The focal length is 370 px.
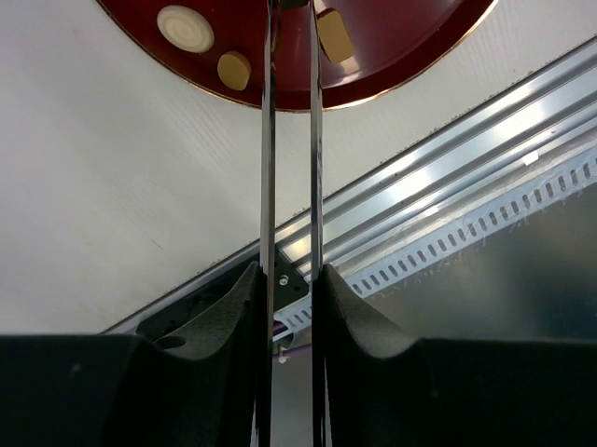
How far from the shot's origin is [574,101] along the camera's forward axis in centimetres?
29.9

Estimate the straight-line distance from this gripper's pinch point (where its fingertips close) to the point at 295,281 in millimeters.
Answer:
244

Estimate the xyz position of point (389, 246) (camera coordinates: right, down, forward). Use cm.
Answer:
(9.2, 2.1, 37.2)

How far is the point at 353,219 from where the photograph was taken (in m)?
0.354

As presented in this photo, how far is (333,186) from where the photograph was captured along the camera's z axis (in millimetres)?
335

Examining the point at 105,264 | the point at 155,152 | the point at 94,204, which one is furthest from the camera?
the point at 105,264

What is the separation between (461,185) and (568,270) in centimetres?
18.2

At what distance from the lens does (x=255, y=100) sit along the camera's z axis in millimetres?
269

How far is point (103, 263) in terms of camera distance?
37.4 cm

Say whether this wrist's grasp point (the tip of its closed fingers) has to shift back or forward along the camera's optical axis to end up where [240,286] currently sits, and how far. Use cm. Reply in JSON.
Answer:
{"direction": "back", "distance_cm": 3.4}

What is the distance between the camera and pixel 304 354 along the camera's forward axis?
17.87 inches

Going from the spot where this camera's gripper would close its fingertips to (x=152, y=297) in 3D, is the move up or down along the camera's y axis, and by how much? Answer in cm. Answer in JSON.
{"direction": "down", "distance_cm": 6.1}

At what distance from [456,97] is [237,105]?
0.581ft

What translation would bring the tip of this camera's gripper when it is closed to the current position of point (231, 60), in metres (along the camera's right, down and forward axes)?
(-0.044, -0.134, 0.106)

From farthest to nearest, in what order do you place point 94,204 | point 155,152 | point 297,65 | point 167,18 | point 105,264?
point 105,264 → point 94,204 → point 155,152 → point 297,65 → point 167,18

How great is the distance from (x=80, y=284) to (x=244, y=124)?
255mm

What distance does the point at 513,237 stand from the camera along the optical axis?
0.371 m

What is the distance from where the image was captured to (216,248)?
36.8 centimetres

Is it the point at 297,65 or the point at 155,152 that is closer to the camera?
the point at 297,65

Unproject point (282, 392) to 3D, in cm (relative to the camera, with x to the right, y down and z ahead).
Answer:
(-2.4, 23.1, 50.3)

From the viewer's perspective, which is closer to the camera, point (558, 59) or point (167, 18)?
point (167, 18)

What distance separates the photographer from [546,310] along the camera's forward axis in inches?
17.12

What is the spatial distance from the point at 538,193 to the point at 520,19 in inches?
6.22

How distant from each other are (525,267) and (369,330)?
0.390 metres

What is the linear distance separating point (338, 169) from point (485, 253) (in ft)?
0.616

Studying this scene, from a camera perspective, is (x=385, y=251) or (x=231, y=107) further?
(x=385, y=251)

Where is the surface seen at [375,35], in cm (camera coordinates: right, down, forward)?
(5.5, -13.8, 26.4)
